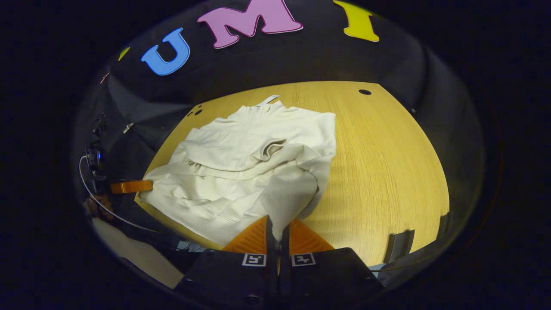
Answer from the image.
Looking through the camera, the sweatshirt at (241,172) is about 31 cm away.
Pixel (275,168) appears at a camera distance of 30 cm.
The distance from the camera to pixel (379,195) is 21 cm.
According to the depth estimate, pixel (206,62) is 41 cm from the camera.
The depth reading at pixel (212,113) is 59 cm.
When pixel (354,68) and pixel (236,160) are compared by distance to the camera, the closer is pixel (236,160).
